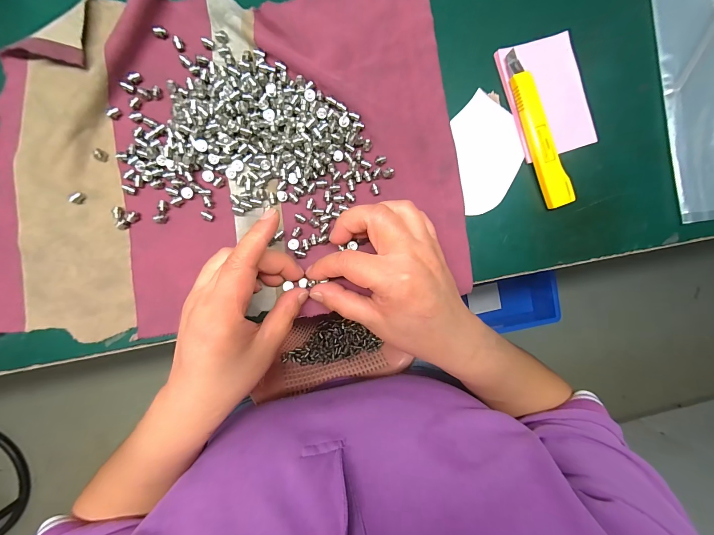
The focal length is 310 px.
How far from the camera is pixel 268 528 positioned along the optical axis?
0.614ft

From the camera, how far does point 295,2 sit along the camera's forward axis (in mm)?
245

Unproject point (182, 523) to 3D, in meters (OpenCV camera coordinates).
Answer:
(-0.109, 0.161, 0.197)

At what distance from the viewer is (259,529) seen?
187 millimetres

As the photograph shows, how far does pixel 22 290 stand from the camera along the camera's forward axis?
23.5 centimetres

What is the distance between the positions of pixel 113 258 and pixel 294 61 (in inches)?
8.09

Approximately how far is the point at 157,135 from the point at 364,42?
0.177 metres

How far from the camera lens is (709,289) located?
44.25 inches

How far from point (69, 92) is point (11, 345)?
19.2 cm

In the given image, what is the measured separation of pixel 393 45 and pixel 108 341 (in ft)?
1.062

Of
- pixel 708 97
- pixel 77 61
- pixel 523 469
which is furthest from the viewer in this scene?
pixel 708 97

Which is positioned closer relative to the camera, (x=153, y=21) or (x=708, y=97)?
(x=153, y=21)

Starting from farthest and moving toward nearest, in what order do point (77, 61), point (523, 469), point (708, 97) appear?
point (708, 97), point (77, 61), point (523, 469)

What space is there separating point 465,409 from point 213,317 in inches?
7.92

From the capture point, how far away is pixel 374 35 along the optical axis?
9.93 inches

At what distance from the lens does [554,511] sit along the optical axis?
0.588ft

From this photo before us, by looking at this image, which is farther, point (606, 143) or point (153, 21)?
point (606, 143)

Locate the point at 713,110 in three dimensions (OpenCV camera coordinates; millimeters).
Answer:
(310, -137, 271)

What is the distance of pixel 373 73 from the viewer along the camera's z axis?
25.2cm

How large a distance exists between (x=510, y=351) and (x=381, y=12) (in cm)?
29.7

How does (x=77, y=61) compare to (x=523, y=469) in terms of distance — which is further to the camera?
(x=77, y=61)

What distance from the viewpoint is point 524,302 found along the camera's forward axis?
108.0 cm

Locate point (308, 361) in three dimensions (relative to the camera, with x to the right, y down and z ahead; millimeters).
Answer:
(-69, 135, 448)
